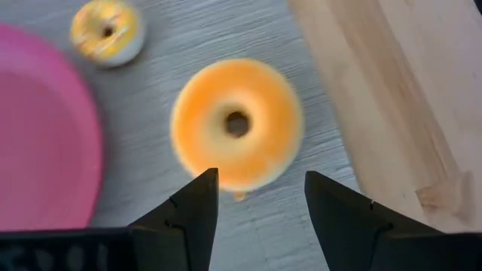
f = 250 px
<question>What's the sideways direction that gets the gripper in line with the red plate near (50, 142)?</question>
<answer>left</answer>
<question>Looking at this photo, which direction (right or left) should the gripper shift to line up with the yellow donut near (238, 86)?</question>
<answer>left</answer>
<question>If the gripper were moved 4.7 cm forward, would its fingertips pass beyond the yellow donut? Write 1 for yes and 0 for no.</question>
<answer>0</answer>
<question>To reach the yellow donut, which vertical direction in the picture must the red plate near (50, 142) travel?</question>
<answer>up</answer>
